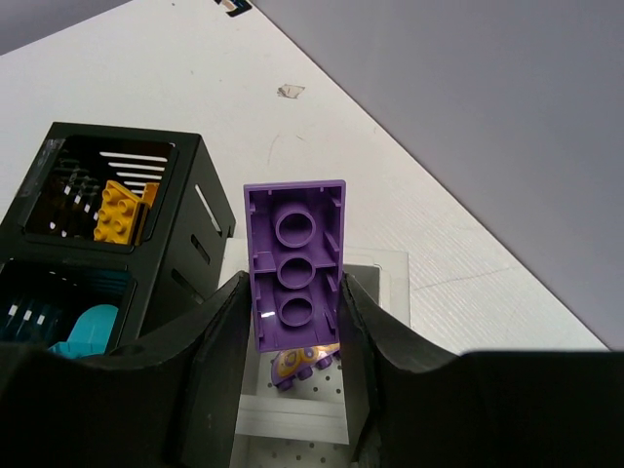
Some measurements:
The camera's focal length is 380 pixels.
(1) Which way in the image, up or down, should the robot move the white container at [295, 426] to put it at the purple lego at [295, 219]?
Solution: up
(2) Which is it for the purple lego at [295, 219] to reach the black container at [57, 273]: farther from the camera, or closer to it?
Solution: farther
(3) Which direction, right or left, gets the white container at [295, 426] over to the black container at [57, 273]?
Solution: left
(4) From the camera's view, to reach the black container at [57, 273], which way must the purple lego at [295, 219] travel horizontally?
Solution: left
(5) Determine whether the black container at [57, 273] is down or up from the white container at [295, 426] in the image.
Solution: up
